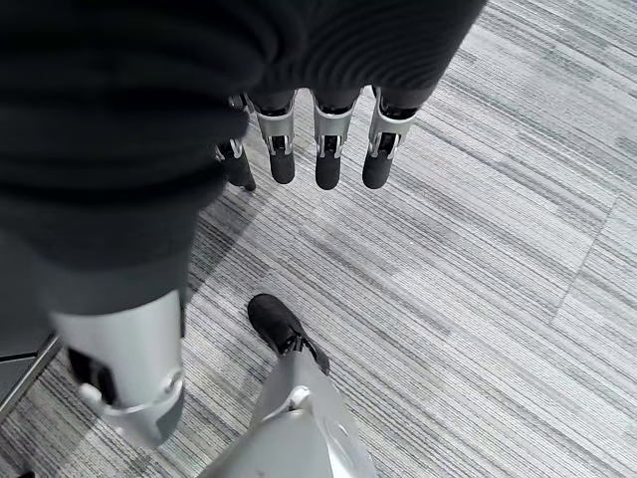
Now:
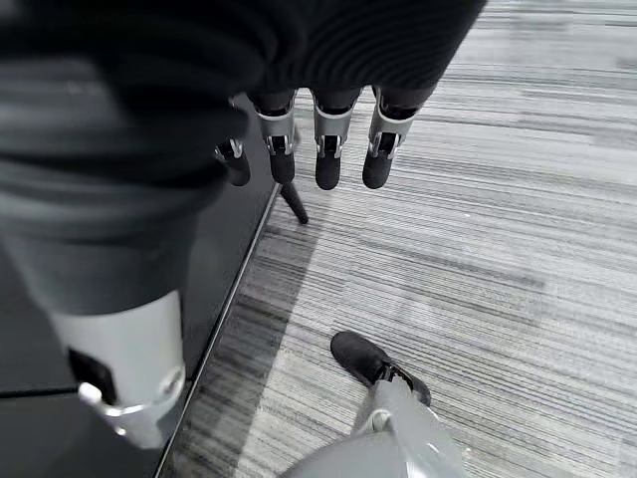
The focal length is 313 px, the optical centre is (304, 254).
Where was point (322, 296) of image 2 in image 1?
[242, 276]
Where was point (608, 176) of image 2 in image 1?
[552, 252]
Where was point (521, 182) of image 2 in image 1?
[473, 227]
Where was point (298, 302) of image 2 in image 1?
[214, 273]
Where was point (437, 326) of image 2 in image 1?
[340, 340]
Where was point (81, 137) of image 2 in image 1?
on the gripper
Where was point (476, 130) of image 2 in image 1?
[457, 156]
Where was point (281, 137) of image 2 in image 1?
on the gripper
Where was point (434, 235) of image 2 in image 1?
[372, 251]
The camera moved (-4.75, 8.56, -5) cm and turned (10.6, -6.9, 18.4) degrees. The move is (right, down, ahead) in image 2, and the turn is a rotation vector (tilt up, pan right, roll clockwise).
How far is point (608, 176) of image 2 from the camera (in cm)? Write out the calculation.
Same point in image 1: (552, 252)
Lens distortion: small
With the camera's turn undone = (552, 252) rotated by (-10.6, 6.9, -18.4) degrees = (611, 219)
Disparity in y = 219 - 176 = 43 px
Pixels from centre = 219 - 254 = -35 px
Depth = (focal length × move down - pixels from centre × move ahead) / disparity = (313 × 8.56 - (-35) × (-5)) / 43 = (2679.28 - 175) / 43 = 2504.28 / 43 = 58.2 cm
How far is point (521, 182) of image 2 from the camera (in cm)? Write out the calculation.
Same point in image 1: (473, 227)
Lens distortion: small
With the camera's turn undone = (473, 227) rotated by (-10.6, 6.9, -18.4) degrees = (512, 223)
Disparity in y = 223 - 182 = 41 px
Pixels from centre = 223 - 254 = -31 px
Depth = (focal length × move down - pixels from centre × move ahead) / disparity = (313 × 8.56 - (-31) × (-5)) / 41 = (2679.28 - 155) / 41 = 2524.28 / 41 = 61.6 cm
